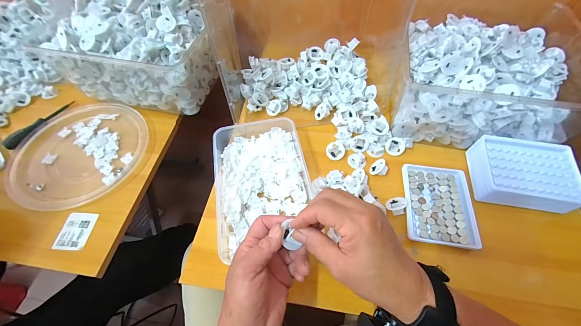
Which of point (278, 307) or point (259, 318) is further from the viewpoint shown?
point (278, 307)

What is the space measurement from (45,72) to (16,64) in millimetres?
75

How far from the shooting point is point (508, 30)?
1.320 ft

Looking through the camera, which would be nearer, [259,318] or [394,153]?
[259,318]

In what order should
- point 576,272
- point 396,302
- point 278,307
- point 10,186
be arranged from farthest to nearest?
point 10,186
point 576,272
point 278,307
point 396,302

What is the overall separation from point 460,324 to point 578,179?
0.338m

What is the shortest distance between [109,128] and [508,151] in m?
0.725

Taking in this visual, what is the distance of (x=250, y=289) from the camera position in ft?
0.758

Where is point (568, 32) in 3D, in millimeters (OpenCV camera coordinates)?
(507, -239, 453)

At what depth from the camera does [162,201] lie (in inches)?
35.37

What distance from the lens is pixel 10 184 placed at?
0.429m

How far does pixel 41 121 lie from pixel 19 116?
0.266 feet

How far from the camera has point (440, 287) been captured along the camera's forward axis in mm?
229

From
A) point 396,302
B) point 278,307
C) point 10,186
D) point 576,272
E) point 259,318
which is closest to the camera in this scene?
point 396,302

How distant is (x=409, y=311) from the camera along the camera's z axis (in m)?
0.212

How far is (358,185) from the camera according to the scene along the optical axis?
15.98 inches

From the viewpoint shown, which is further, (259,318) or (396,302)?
(259,318)

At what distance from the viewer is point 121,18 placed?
444mm

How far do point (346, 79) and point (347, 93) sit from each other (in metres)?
0.029

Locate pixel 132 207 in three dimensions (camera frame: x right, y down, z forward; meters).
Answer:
(-0.267, 0.075, 0.419)

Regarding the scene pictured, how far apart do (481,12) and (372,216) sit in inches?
23.11

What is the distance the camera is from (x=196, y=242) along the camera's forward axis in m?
0.379

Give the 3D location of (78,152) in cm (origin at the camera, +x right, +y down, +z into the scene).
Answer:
(-40.5, -2.1, 47.5)
